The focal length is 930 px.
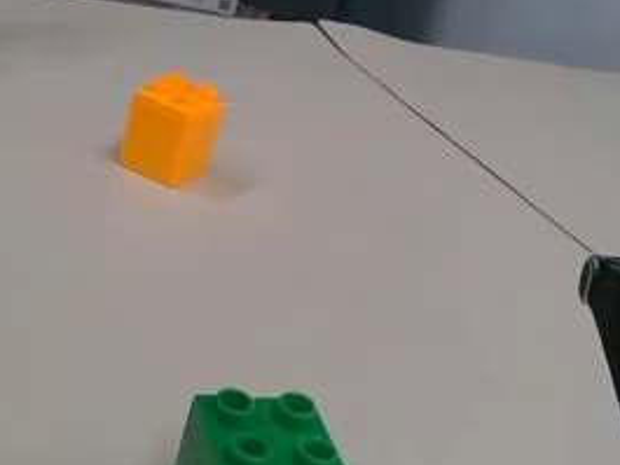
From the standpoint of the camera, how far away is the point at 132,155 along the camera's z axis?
1.318 ft

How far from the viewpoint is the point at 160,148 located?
1.291 ft

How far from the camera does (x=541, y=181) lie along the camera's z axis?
54.5cm

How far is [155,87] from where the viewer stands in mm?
395

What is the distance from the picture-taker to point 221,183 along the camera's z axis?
1.378ft

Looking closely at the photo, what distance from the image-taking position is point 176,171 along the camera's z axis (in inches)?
15.60

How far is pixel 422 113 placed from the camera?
1.966ft

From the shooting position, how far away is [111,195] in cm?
38.0

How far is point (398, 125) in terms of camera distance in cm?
56.6
